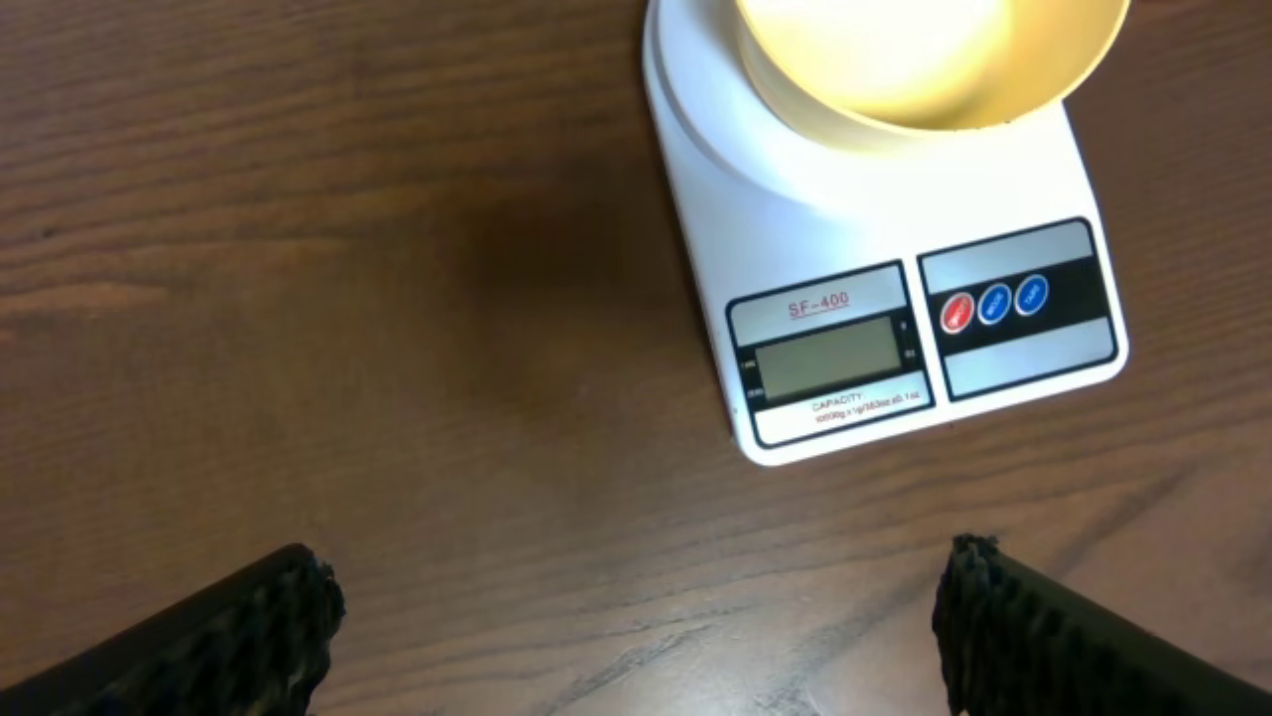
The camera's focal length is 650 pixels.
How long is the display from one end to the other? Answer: ~5.1 cm.
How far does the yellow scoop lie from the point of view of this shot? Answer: ~22.1 cm.
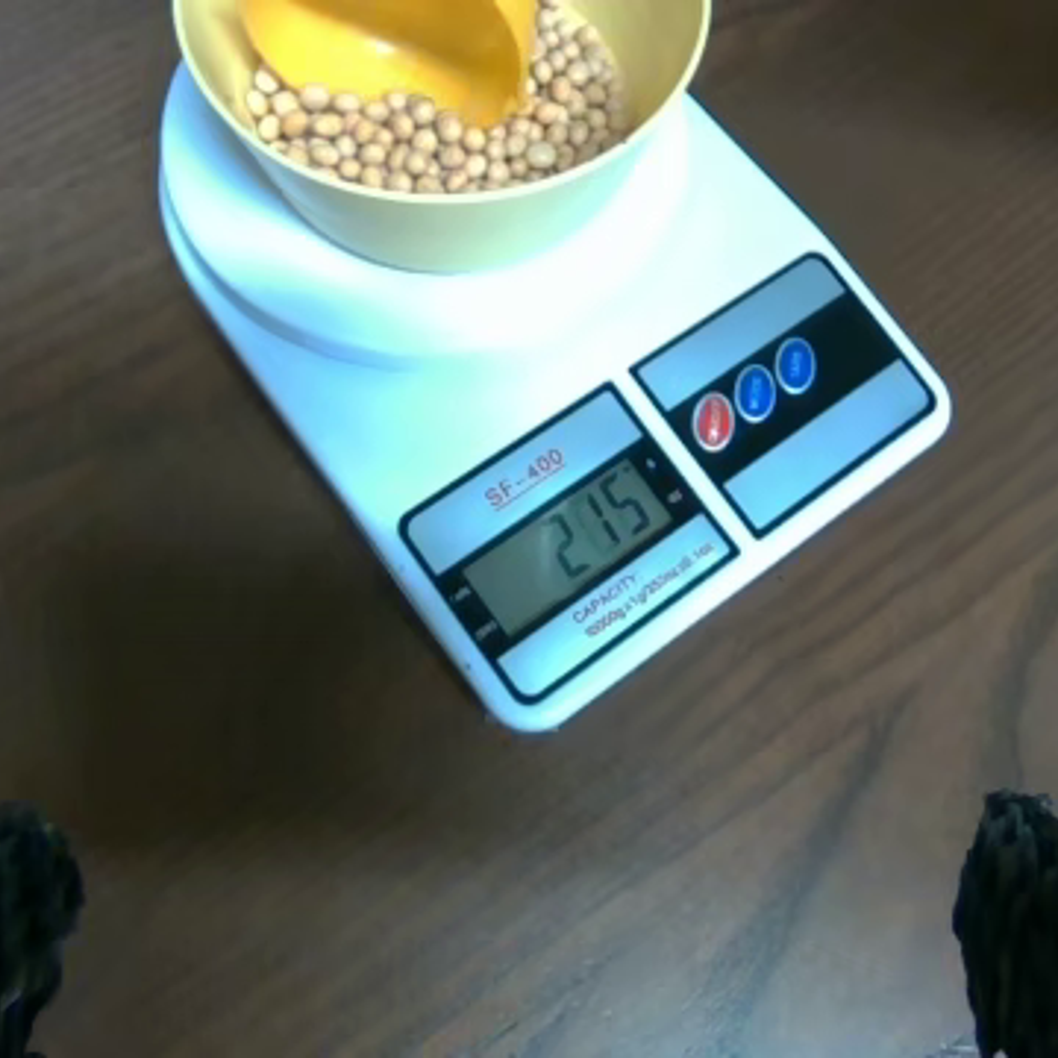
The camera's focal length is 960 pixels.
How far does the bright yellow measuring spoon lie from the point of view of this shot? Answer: ~23.5 cm.
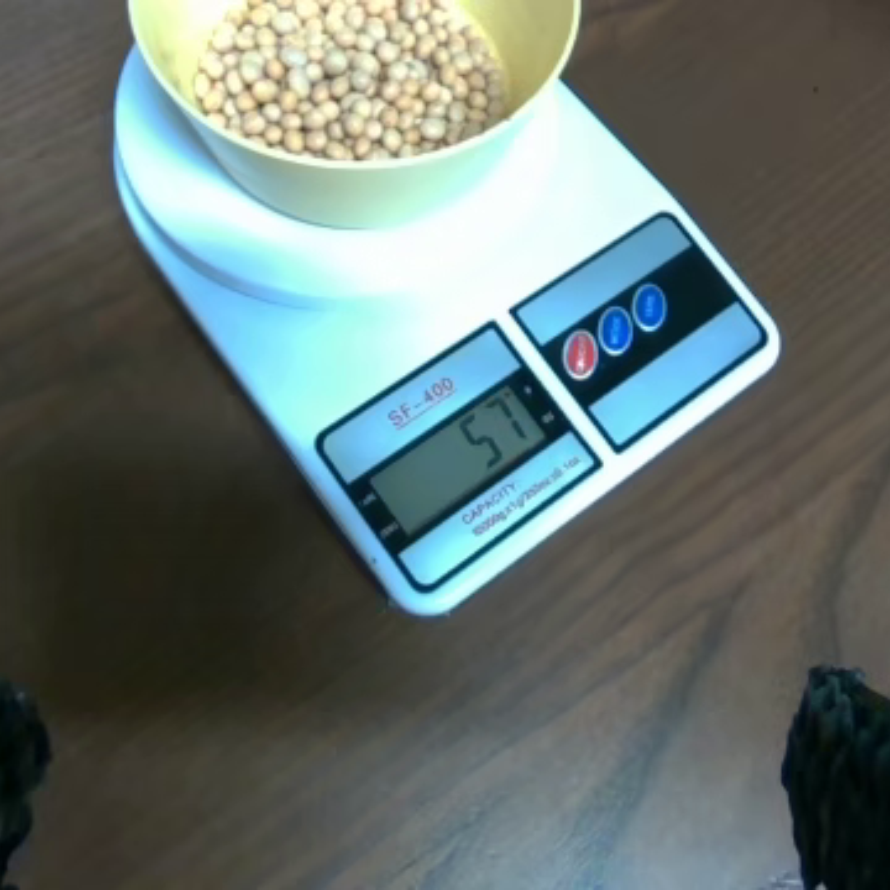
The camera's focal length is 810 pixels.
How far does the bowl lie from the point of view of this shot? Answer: ~20.6 cm.
